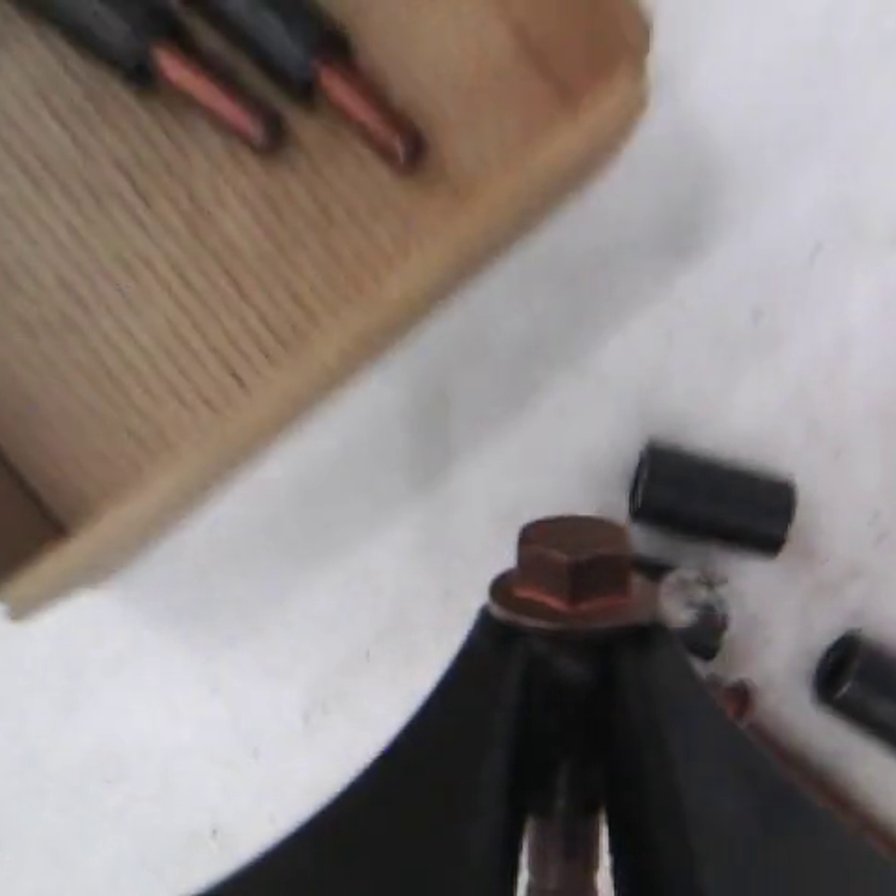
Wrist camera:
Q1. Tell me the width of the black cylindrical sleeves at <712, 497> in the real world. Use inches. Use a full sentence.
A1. To grasp the black cylindrical sleeves at <712, 497>, the gripper must open about 0.8 in.

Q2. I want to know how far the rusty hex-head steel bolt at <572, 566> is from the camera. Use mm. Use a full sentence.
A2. The rusty hex-head steel bolt at <572, 566> sits 102 mm from the camera.

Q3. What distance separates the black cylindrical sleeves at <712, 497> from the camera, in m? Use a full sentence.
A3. The camera sees the black cylindrical sleeves at <712, 497> at a depth of 0.222 m.

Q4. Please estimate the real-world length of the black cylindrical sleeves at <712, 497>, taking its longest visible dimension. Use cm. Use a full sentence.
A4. Tip to tip, the black cylindrical sleeves at <712, 497> measures about 3.9 cm.

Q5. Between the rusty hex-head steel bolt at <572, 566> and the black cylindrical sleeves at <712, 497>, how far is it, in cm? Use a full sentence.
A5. Going straight from the black cylindrical sleeves at <712, 497> to the rusty hex-head steel bolt at <572, 566> covers 12.6 cm.

